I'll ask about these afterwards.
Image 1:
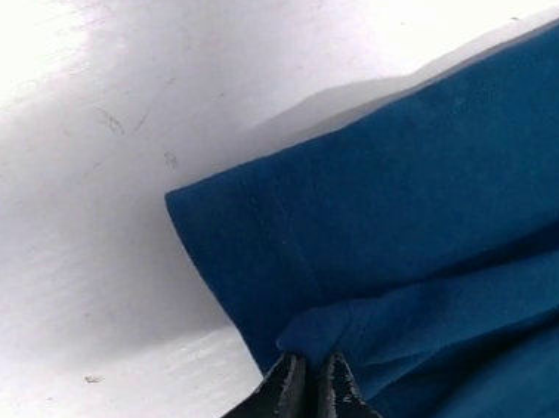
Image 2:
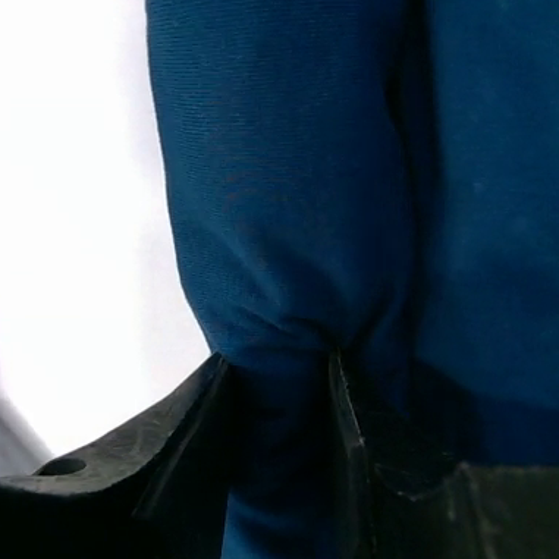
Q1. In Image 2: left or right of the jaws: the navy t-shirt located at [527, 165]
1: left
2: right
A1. 2

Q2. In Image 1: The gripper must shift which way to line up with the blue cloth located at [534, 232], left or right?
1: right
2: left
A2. 1

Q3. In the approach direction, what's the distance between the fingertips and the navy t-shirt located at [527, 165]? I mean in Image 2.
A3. 0.005 m

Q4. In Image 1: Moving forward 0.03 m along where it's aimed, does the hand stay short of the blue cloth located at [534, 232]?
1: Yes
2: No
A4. 1

